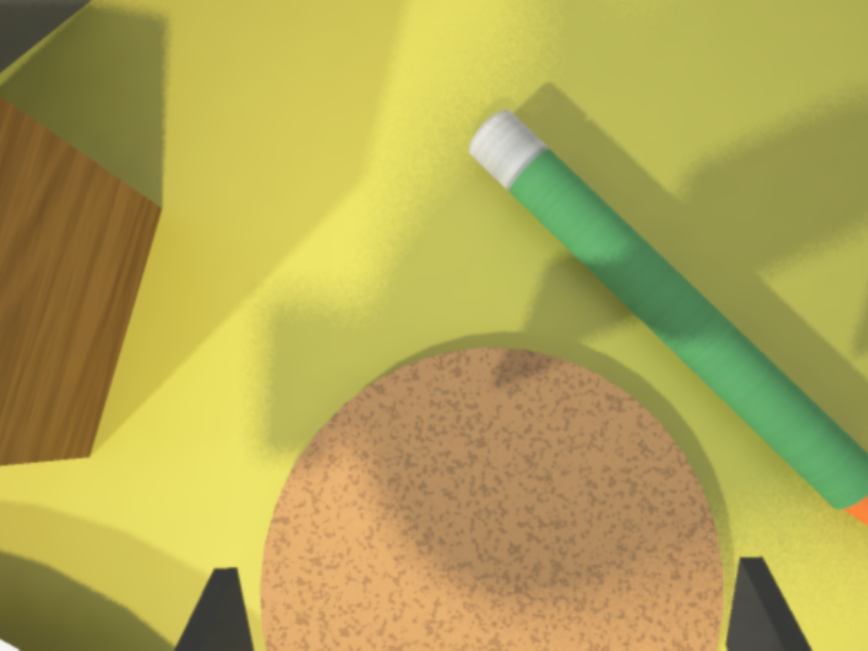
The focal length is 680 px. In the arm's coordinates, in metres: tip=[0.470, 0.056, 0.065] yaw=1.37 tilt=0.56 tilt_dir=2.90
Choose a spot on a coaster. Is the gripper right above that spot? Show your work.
Coaster: at (492, 520)
Going straight down, the gripper lands at: (483, 548)
Offset right in the picture ≈ 0.002 m
Offset up in the picture ≈ 0.006 m
Picture right, in the arm's axes = (cos(yaw), sin(yaw)) = (cos(1.37), sin(1.37)) = (0.199, 0.980)
Picture up, in the arm's axes = (-sin(yaw), cos(yaw)) = (-0.980, 0.199)
Move = offset right · picture right + offset up · picture up = 0.002 · (0.199, 0.980) + 0.006 · (-0.980, 0.199) = (-0.005, 0.003) m
Goal = tip + move = (0.470, 0.056) + (-0.005, 0.003) = (0.465, 0.059) m
Length of the move = √((-0.005)² + 0.003²) = 0.006 m
Lined up (within 0.02 m)? 0.006 < 0.02, so yes
